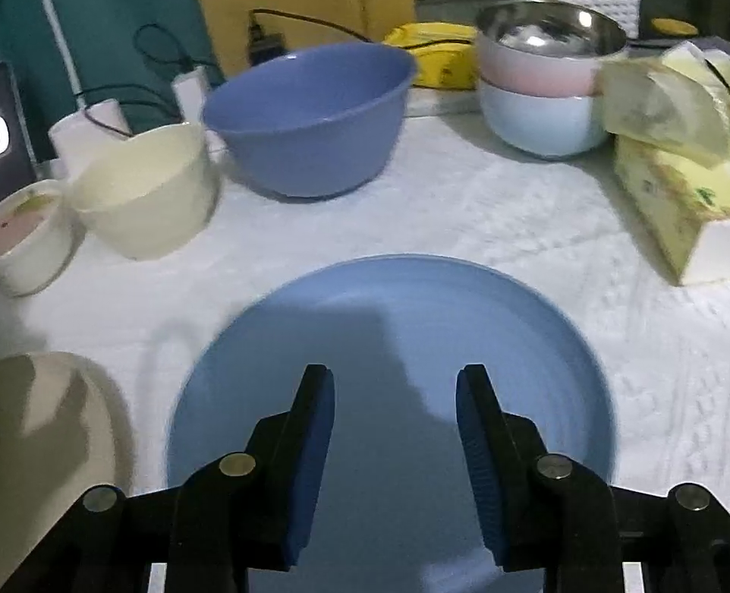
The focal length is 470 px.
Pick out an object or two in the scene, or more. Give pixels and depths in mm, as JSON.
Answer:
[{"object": "white tablecloth", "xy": [665, 365], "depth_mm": 196}, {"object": "tissue box", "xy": [703, 206], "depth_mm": 193}, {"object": "large blue plate", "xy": [401, 320], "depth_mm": 239}]

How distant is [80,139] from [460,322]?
0.44 meters

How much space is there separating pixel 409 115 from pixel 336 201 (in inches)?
5.38

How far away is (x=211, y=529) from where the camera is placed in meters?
0.06

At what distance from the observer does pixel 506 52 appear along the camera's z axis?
0.858ft

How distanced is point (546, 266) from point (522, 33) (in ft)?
0.64

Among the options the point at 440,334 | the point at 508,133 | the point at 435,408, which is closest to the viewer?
the point at 435,408

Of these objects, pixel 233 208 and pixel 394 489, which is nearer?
pixel 394 489

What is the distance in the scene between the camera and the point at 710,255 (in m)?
0.20

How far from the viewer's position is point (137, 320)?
290 millimetres

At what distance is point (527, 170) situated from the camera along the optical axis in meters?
0.33

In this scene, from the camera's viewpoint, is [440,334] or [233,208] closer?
[440,334]

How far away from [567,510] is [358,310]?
0.19m

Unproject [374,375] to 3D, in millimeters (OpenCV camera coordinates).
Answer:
(4, 38, 224)

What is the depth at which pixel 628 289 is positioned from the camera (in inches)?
9.18

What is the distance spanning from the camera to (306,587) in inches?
6.38

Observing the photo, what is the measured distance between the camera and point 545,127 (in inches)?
11.36

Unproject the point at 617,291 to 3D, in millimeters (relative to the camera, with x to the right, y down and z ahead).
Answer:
(140, 0, 234)
